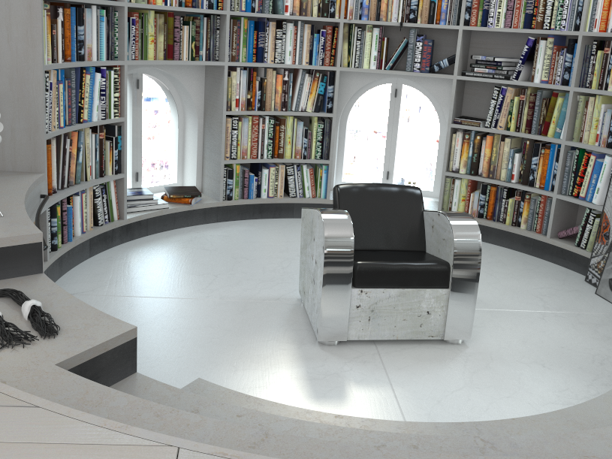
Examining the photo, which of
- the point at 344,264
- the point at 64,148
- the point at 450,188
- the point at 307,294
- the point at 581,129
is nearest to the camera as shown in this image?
the point at 344,264

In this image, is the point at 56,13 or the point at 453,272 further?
the point at 56,13

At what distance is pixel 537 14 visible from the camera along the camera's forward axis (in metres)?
4.80

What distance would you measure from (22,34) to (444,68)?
3.38m

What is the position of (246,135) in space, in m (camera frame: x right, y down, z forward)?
(-0.48, -0.76, 5.32)

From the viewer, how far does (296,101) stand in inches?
213

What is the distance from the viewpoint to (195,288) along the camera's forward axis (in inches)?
158

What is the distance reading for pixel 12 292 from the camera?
2.44 m

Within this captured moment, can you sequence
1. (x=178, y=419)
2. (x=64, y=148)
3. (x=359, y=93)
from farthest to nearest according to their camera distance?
1. (x=359, y=93)
2. (x=64, y=148)
3. (x=178, y=419)

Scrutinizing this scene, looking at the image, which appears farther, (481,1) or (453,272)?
(481,1)

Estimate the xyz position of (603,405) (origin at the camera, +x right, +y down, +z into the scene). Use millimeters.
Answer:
(1183, 697, 2729)

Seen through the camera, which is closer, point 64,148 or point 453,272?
point 453,272

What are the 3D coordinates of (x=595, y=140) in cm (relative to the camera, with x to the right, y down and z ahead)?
(201, -62, 466)

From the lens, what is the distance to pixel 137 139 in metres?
9.25

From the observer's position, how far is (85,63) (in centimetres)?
401

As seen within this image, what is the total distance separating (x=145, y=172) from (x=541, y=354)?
23.1 meters

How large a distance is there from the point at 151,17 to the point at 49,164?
4.54 ft

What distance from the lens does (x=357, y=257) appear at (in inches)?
138

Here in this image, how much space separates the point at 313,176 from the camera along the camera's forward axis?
5.62 m

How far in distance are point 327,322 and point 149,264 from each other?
1.53 meters

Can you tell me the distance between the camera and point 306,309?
12.3ft

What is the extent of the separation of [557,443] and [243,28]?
12.9 feet

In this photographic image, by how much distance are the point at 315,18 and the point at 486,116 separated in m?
1.62
